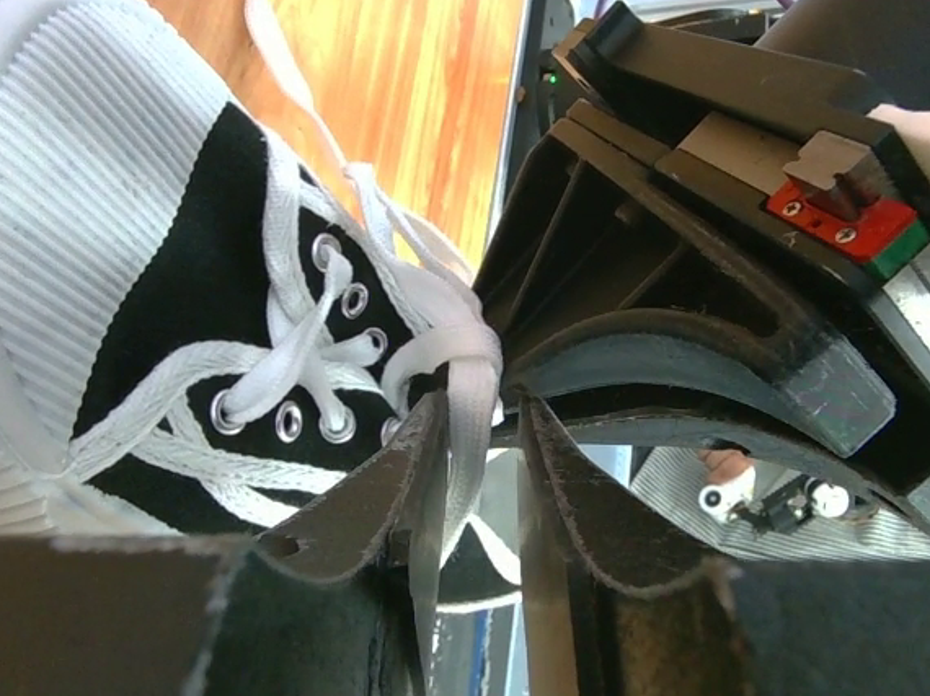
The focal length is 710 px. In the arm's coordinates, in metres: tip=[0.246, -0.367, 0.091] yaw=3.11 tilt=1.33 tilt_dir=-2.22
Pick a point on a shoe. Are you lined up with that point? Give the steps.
Shoe: pixel (113, 343)
Where the gripper would land if it went straight down: (482, 403)
Offset right in the picture ~ -0.056 m
Offset up in the picture ~ 0.012 m
Picture right, in the arm's axes = (cos(yaw), sin(yaw)) = (cos(3.11), sin(3.11)) = (-1.000, 0.032)
Picture up, in the arm's axes = (-sin(yaw), cos(yaw)) = (-0.032, -1.000)
Move = offset right * picture right + offset up * picture up = -0.056 * (-1.000, 0.032) + 0.012 * (-0.032, -1.000) = (0.056, -0.014) m
New position = tip + move = (0.246, -0.367) + (0.056, -0.014) = (0.302, -0.381) m
Length of the move = sqrt(0.056**2 + (-0.014)**2) = 0.058 m
Lined up (within 0.02 m)? 0.058 >= 0.02, so no
